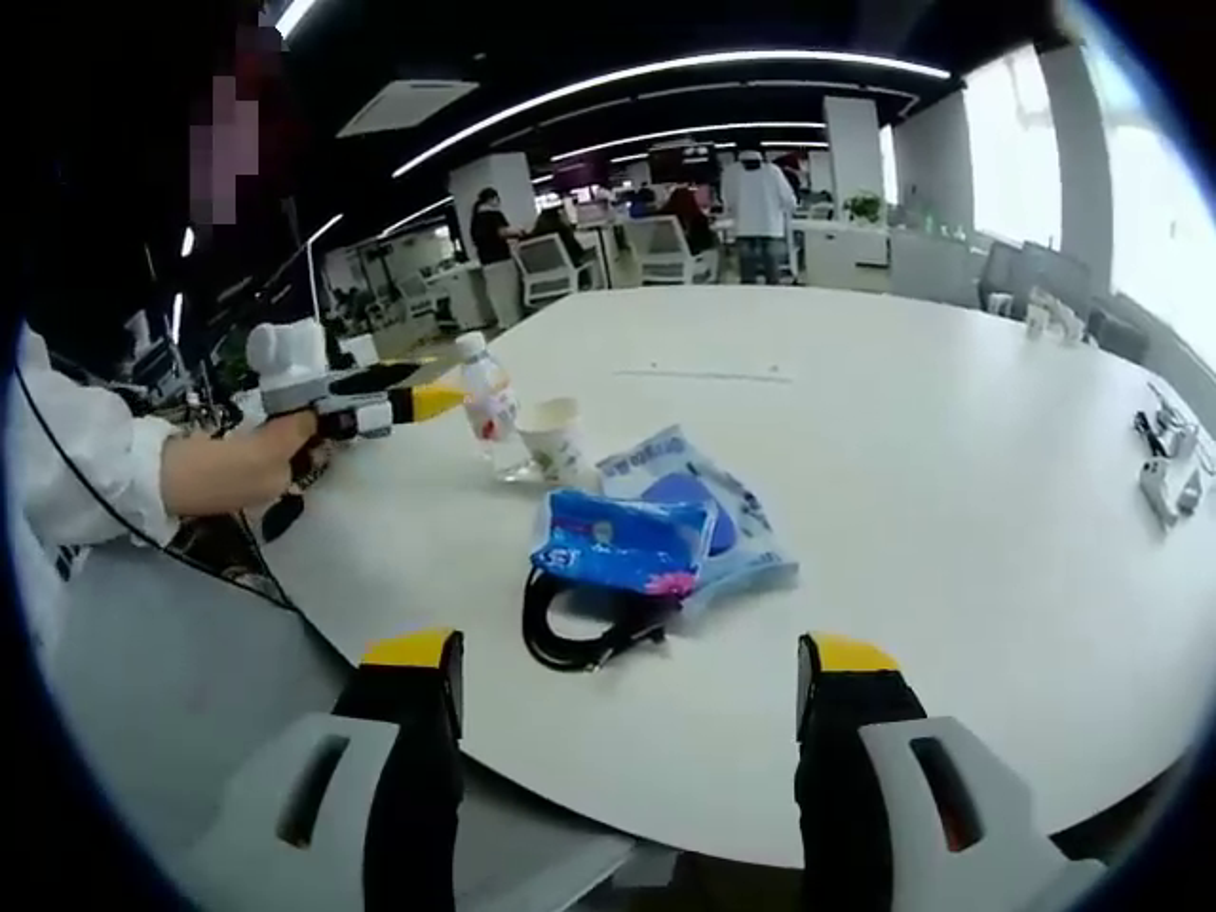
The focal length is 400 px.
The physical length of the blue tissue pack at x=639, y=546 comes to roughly 0.134 m.
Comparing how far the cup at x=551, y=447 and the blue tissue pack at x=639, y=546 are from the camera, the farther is the cup.
